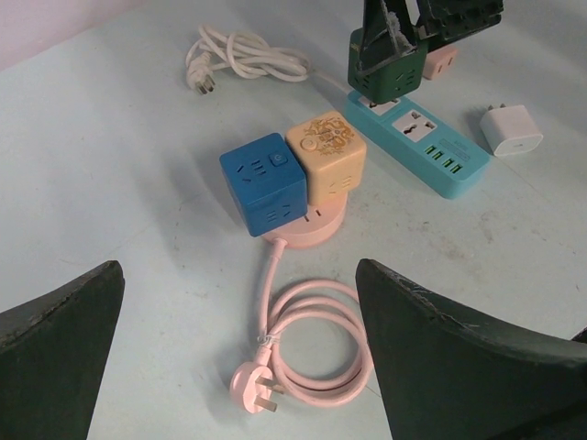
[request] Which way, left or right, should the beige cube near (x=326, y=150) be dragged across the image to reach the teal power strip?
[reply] right
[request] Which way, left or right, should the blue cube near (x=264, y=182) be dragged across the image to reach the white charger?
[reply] right
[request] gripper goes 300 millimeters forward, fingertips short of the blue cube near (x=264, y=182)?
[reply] No.
